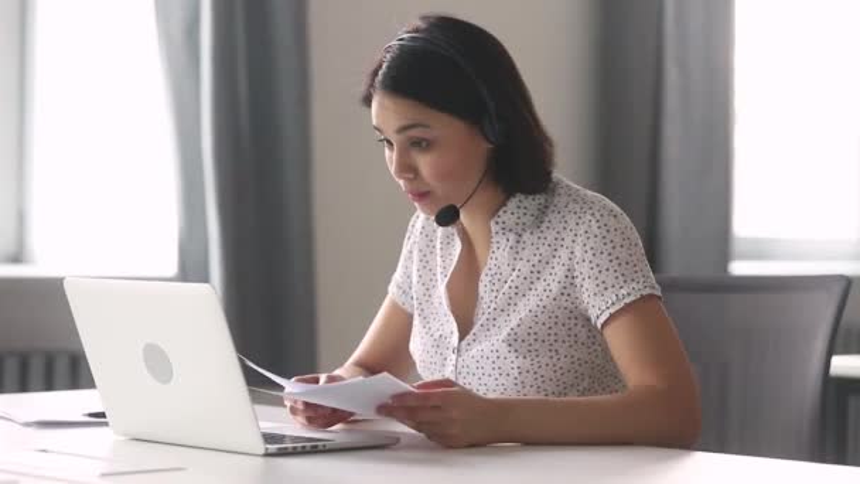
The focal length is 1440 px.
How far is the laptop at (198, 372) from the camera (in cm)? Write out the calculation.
Endpoints: (64, 280), (397, 439)
True size ≈ 40.1 cm
Size in the image = √((397 − 64)² + (439 − 280)²) = 369 px
Depth = focal length × true size / size in the image = 1440 × 40.1 / 369 = 156.5 cm
